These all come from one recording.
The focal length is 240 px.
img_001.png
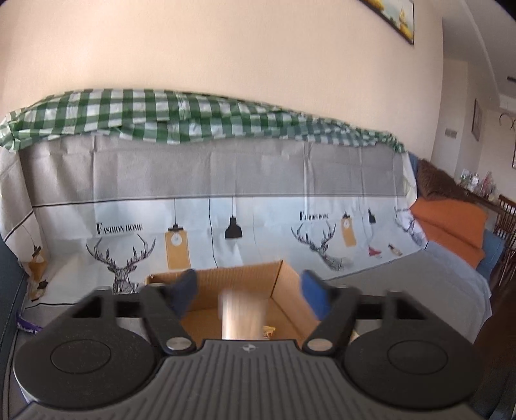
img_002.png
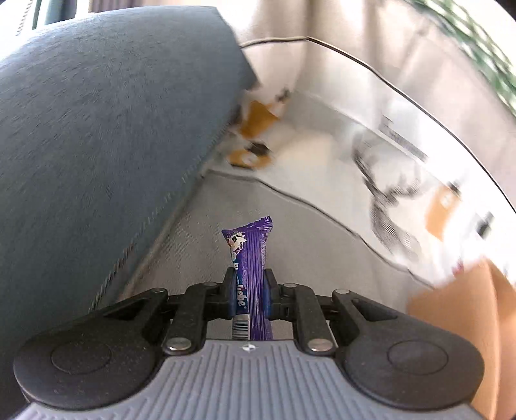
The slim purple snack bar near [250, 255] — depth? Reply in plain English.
The slim purple snack bar near [250, 255] lies at roughly 14.3 centimeters from the camera.

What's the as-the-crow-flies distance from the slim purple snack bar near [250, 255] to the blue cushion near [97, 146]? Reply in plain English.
Straight-line distance, the slim purple snack bar near [250, 255] to the blue cushion near [97, 146]: 10.5 centimeters.

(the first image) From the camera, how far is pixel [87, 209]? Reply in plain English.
Along the camera's viewing axis, pixel [87, 209] is 50.0 centimeters out.

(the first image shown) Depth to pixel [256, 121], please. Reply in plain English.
Relative to the camera, pixel [256, 121] sits at a depth of 67.6 centimeters.

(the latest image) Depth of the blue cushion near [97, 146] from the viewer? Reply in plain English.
The camera is separated from the blue cushion near [97, 146] by 9.2 centimeters.

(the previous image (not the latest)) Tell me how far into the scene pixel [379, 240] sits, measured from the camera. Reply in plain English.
The z-distance from the camera to pixel [379, 240] is 91.5 centimeters.

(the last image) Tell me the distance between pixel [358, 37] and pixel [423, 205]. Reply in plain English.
As the crow flies, pixel [358, 37] to pixel [423, 205] is 32.9 centimeters.

